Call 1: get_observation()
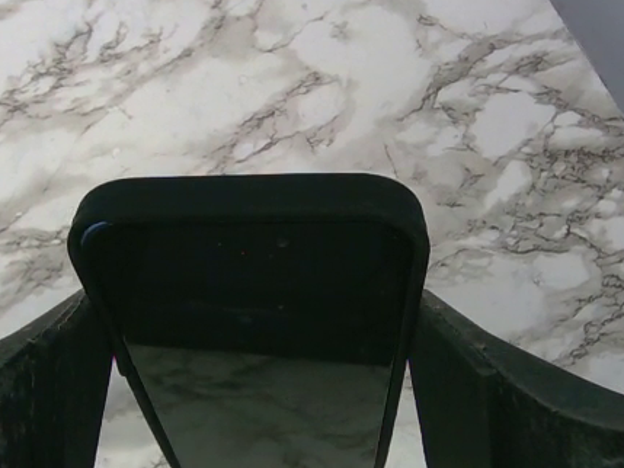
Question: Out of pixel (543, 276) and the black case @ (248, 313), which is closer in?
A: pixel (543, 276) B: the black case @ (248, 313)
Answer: B: the black case @ (248, 313)

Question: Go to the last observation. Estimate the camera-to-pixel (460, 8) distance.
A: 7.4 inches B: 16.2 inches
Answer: B: 16.2 inches

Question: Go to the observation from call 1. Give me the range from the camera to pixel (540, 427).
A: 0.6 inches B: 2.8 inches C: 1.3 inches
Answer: B: 2.8 inches

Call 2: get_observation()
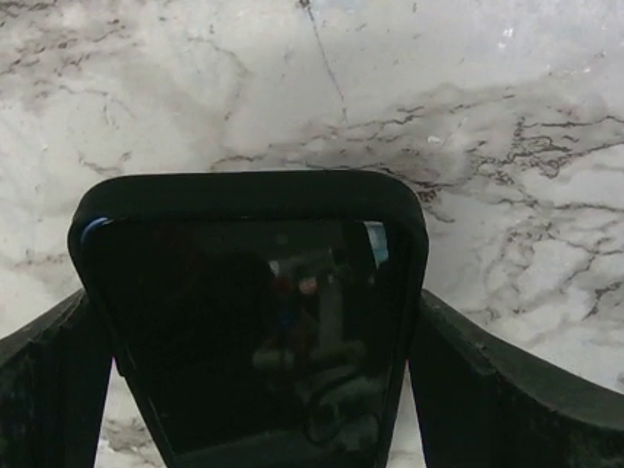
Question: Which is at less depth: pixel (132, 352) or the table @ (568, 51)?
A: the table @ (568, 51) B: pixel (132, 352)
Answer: B: pixel (132, 352)

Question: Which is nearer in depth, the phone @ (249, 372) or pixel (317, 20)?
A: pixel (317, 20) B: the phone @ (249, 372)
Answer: B: the phone @ (249, 372)

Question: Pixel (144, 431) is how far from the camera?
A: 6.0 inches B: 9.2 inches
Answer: B: 9.2 inches

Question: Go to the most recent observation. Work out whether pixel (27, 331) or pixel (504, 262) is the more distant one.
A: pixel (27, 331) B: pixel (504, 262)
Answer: B: pixel (504, 262)

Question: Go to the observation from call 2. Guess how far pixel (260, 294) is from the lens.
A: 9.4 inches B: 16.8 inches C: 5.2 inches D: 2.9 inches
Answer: C: 5.2 inches

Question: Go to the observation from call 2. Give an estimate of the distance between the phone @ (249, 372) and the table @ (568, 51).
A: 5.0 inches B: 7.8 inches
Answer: A: 5.0 inches

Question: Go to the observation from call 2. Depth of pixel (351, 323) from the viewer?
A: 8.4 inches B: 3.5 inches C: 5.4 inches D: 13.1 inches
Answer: C: 5.4 inches

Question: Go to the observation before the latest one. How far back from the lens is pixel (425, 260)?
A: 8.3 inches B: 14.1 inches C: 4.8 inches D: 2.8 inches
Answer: C: 4.8 inches

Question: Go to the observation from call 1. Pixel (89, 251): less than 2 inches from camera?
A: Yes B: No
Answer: B: No

